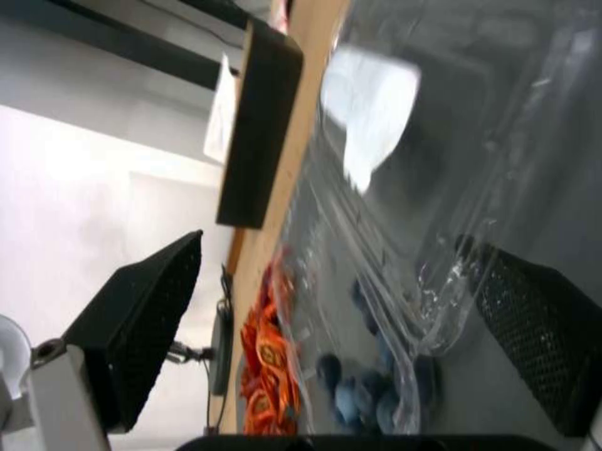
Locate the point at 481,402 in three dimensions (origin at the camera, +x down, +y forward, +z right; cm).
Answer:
(5.5, 12.9, 7.6)

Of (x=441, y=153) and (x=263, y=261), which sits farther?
(x=263, y=261)

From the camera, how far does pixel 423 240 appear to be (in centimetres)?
17.1

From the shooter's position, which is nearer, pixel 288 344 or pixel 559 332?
pixel 559 332

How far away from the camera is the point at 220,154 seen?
0.485 meters

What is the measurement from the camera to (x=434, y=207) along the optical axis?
6.53 inches

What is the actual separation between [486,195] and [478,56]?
5.4 centimetres

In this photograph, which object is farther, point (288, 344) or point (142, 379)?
point (288, 344)

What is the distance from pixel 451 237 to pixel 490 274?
5.7 centimetres

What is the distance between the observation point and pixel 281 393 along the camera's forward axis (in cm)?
30.3

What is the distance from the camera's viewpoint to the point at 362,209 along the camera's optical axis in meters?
0.232

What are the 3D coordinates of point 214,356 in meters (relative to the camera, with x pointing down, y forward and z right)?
(0.210, 0.675, -0.196)

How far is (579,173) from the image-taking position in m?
0.106

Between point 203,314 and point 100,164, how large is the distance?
0.380 metres

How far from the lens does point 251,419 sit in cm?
34.2

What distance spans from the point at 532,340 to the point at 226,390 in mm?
621

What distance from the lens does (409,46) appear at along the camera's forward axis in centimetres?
20.3
